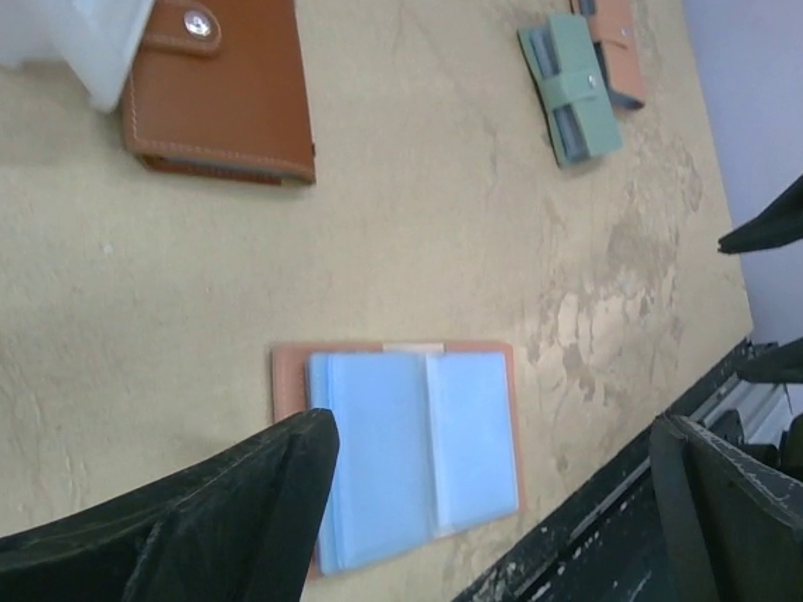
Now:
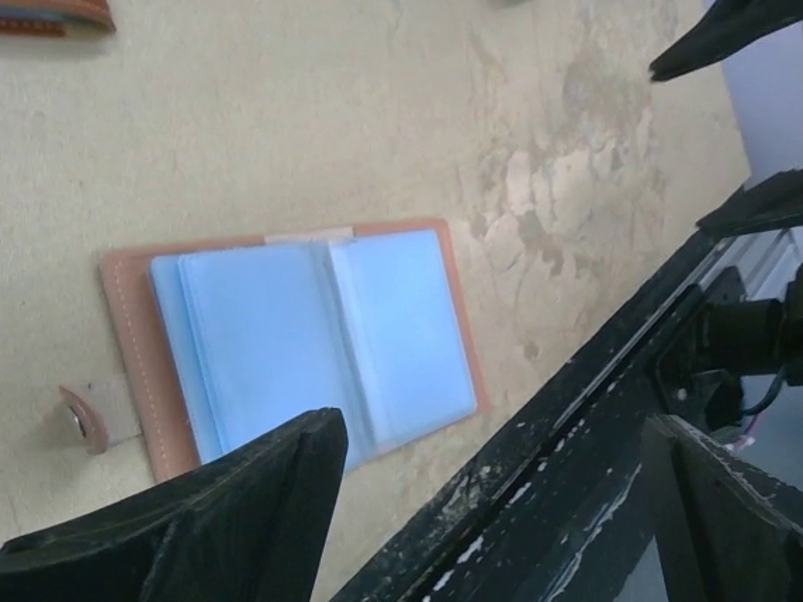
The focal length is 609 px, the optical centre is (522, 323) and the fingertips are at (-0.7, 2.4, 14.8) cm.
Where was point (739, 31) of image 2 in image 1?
[792, 231]
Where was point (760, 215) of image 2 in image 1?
[788, 370]
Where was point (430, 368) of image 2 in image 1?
[486, 468]
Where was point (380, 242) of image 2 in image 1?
[463, 358]
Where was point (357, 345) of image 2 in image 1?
[436, 442]
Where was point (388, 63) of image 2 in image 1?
[483, 217]
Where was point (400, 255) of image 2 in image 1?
[475, 370]
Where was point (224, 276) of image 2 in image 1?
[353, 373]
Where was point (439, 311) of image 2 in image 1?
[498, 420]
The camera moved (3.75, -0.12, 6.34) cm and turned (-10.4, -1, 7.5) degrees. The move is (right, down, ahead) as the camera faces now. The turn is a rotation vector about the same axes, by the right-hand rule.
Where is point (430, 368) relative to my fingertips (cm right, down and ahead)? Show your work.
Same point in image 1: (486, 468)
Lens distortion: small
With the camera's turn undone = (486, 468) rotated by (10.4, 1, -7.5) degrees = (509, 358)
Shift in x = 509 - 430 = 79 px
Pixels from centre = 509 - 522 = -13 px
Depth = (focal length * move right - pixels from centre * move ahead) / shift = (609 * 3.75 - (-13) * 6.34) / 79 = (2283.75 - (-82.42)) / 79 = 2366.17 / 79 = 30.0 cm
Right of the camera = (x - centre x) * depth / focal length = (430 - 522) * 30.0 / 609 = -4.5 cm
Down from the camera = (y - centre y) * depth / focal length = (368 - 323) * 30.0 / 609 = 2.2 cm
From the fingertips = (right, down, depth) - fingertips = (-4.5, 2.2, 30.0) - (-0.7, 2.4, 14.8) = (-3.8, -0.2, 15.2) cm
If I closed now, would that point be between the fingertips? no
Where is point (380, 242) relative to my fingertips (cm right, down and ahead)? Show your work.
Same point in image 1: (463, 358)
Lens distortion: small
With the camera's turn undone = (463, 358) rotated by (10.4, 1, -7.5) degrees = (471, 254)
Shift in x = 471 - 380 = 91 px
Pixels from centre = 471 - 522 = -51 px
Depth = (focal length * move right - pixels from centre * move ahead) / shift = (609 * 3.75 - (-51) * 6.34) / 91 = (2283.75 - (-323.34)) / 91 = 2607.09 / 91 = 28.6 cm
Right of the camera = (x - centre x) * depth / focal length = (380 - 522) * 28.6 / 609 = -6.7 cm
Down from the camera = (y - centre y) * depth / focal length = (242 - 323) * 28.6 / 609 = -3.8 cm
From the fingertips = (right, down, depth) - fingertips = (-6.7, -3.8, 28.6) - (-0.7, 2.4, 14.8) = (-6.0, -6.2, 13.8) cm
If I closed now, would that point be between the fingertips? no
